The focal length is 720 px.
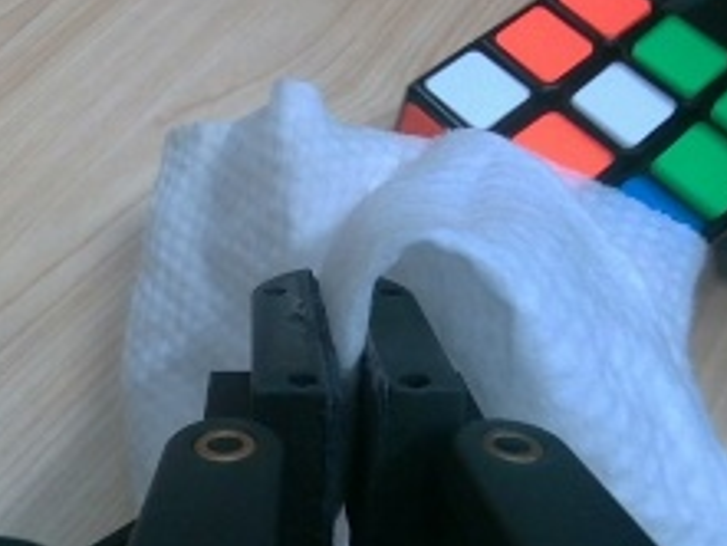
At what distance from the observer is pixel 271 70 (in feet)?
0.668

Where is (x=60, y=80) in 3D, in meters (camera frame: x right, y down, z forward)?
(-0.084, -0.054, 0.191)

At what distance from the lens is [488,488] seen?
0.209 ft

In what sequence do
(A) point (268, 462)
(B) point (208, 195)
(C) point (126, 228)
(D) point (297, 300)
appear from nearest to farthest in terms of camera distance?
(A) point (268, 462), (D) point (297, 300), (B) point (208, 195), (C) point (126, 228)

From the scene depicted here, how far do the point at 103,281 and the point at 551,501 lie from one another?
0.131m

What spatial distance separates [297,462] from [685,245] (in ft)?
0.281

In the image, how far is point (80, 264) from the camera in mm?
167

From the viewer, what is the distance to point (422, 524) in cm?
7.5

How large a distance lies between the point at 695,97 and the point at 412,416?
10.1 centimetres

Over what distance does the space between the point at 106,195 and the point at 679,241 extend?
0.420 feet

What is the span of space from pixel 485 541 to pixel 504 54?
0.104m

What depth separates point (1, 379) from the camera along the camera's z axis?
0.494ft

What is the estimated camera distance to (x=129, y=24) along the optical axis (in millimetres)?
204

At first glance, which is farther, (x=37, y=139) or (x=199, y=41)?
(x=199, y=41)

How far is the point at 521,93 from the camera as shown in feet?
0.452

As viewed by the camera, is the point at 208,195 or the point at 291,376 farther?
the point at 208,195

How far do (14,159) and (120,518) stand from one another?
0.098m

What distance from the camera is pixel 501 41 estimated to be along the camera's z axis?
14.3 cm

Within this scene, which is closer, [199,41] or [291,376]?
[291,376]

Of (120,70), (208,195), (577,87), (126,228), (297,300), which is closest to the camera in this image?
(297,300)

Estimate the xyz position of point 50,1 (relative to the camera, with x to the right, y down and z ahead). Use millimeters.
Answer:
(-93, -81, 204)

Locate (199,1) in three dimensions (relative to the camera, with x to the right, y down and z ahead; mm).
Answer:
(-49, -81, 212)

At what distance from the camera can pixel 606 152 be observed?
13.4cm
